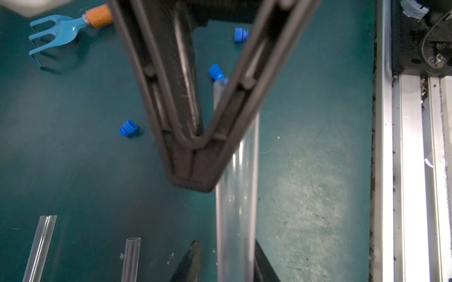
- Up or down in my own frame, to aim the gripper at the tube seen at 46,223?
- Go down.
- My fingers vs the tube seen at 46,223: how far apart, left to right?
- That's 22.6 cm left.
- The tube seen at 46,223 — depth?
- Roughly 20.1 cm.
